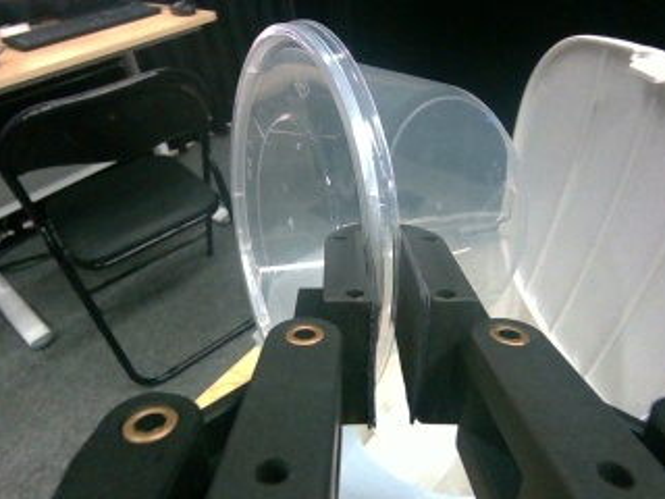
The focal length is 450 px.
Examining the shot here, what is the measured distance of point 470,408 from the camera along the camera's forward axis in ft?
0.255

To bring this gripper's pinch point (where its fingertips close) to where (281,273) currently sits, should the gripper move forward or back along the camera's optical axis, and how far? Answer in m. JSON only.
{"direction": "forward", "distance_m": 0.091}

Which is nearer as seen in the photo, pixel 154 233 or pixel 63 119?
pixel 63 119

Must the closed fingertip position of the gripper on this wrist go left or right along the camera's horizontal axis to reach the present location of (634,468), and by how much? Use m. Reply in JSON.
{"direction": "right", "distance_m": 0.021}

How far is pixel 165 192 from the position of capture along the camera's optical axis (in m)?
1.144

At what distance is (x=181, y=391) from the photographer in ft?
3.884

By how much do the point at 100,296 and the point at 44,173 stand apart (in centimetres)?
44.3

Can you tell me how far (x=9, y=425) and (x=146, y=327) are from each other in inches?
15.85

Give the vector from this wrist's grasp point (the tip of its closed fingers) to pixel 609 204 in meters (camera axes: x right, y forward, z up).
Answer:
(0.115, 0.091, 0.027)

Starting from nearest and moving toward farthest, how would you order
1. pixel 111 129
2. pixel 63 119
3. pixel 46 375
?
pixel 63 119 < pixel 111 129 < pixel 46 375

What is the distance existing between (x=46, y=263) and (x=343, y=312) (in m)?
1.888

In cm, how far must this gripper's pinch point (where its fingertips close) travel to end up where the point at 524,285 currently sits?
19.8

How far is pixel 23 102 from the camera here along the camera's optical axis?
147.3cm

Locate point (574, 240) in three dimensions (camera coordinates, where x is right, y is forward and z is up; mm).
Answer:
(126, 232, 5)

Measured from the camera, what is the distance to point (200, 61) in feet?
6.663

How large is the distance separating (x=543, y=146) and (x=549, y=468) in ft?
0.759

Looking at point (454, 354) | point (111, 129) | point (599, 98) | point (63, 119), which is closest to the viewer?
point (454, 354)

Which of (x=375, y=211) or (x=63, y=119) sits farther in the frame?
(x=63, y=119)

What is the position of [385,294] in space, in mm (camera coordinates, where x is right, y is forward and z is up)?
(12, 101, -10)

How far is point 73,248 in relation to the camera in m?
1.005

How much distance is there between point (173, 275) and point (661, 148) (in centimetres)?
151.2

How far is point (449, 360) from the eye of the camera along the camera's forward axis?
0.264 feet

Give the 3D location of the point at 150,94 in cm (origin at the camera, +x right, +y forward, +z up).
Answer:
(-34.9, 86.5, 29.8)

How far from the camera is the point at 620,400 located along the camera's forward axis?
0.686 feet

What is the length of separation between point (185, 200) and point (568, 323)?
3.301 feet

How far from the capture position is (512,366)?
65 mm

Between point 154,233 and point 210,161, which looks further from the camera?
point 210,161
